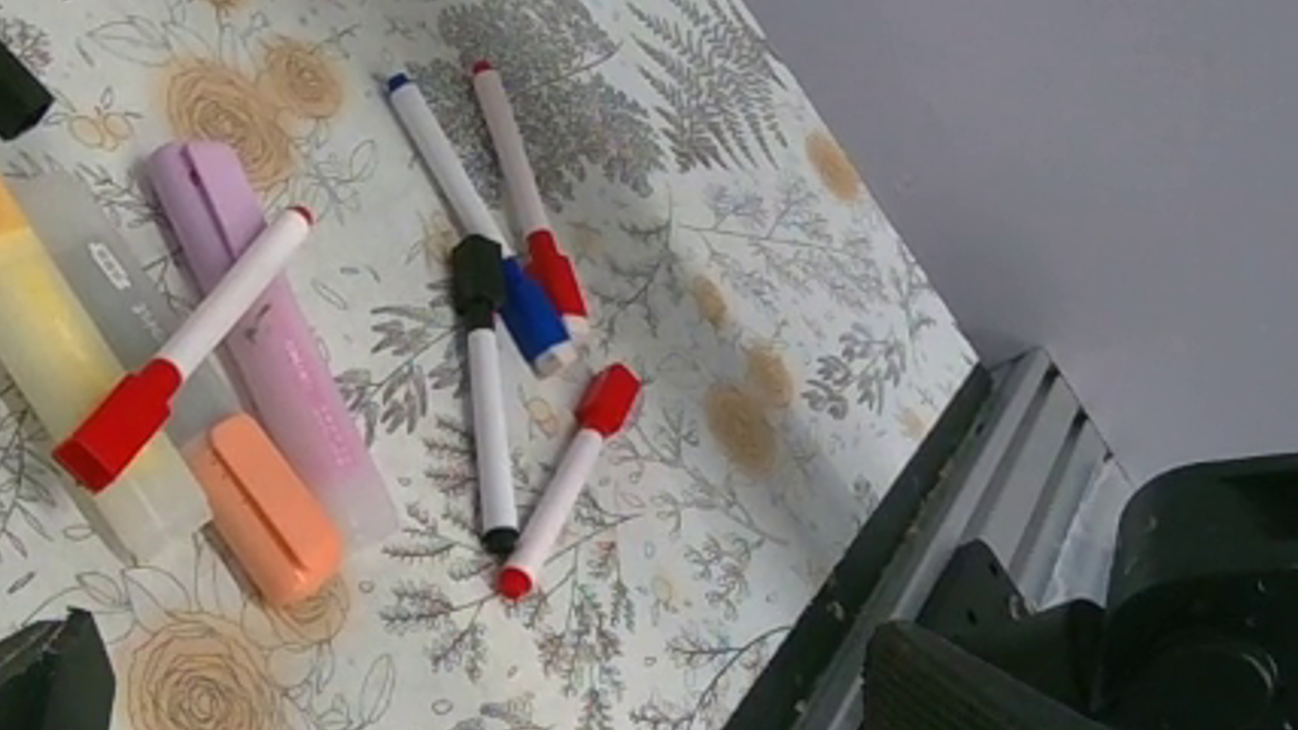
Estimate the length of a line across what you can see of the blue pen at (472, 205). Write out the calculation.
Real size: about 11.1 cm
Opposite edges: (404, 72), (558, 369)
Size in the image = sqrt((558 - 404)^2 + (369 - 72)^2) = 335 px
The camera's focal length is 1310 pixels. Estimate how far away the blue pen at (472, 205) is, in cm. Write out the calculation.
Depth = focal length * real size / size in the image = 1310 * 11.1 / 335 = 43.4 cm
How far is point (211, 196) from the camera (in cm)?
33.8
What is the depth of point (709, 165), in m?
0.562
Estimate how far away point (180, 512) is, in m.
0.300
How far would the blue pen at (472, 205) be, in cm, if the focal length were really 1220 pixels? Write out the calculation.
Depth = focal length * real size / size in the image = 1220 * 11.1 / 335 = 40.4 cm
